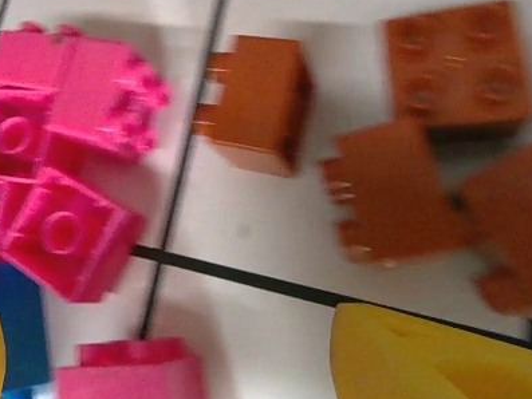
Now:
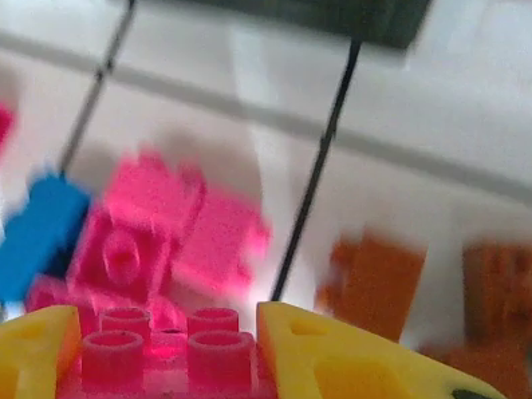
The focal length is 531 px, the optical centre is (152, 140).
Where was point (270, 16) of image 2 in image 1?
out of view
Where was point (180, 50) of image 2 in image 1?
out of view
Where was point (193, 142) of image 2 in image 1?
[96, 20]
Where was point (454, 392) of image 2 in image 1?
on the gripper
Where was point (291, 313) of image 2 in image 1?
on the gripper
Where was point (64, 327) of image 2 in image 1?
on the gripper
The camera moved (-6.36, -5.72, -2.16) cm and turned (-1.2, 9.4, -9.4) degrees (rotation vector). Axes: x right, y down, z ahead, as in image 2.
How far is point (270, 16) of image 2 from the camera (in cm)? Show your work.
Same point in image 1: out of view, so can't triangulate
Depth ≈ 19.5 cm
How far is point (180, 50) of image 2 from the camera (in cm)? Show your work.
Same point in image 1: out of view, so can't triangulate
Depth ≈ 23.3 cm
